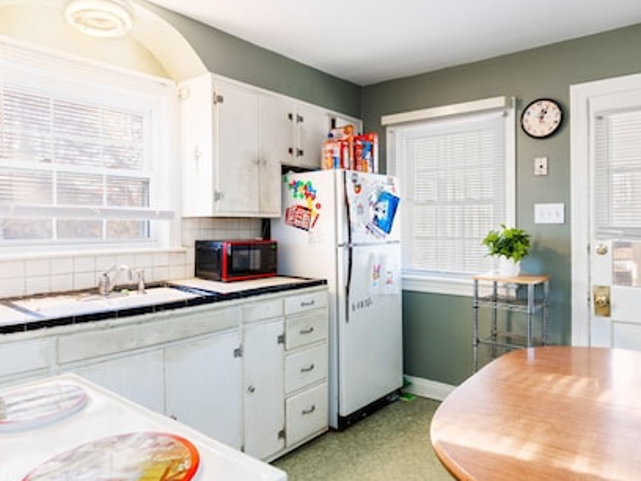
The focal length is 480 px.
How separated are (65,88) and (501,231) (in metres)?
2.80

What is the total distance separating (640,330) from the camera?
284cm

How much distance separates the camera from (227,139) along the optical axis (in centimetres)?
288

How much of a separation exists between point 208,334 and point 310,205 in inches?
45.4

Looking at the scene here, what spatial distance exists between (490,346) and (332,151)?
1.76 metres

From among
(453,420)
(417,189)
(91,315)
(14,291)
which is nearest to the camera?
(453,420)

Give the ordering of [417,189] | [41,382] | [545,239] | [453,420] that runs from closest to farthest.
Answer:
[41,382]
[453,420]
[545,239]
[417,189]

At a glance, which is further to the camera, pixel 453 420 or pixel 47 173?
pixel 47 173

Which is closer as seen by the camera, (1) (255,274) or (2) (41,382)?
(2) (41,382)

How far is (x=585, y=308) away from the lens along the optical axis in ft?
9.81

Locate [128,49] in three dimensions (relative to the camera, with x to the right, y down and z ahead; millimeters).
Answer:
(-1114, -1104, 2760)

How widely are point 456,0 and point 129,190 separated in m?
2.12

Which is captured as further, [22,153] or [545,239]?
[545,239]

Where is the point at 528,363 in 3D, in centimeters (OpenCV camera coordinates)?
(79, 47, 180)

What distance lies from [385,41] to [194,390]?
241 cm

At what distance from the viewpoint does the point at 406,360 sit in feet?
12.4

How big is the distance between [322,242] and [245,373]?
960mm

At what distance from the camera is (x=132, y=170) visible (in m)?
2.81

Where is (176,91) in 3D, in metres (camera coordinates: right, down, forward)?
(-0.90, -0.93, 2.98)

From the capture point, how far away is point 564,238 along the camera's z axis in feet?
10.1

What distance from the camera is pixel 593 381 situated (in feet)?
5.21

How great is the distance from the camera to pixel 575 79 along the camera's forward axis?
304cm

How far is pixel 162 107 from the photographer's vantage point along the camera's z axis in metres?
2.93
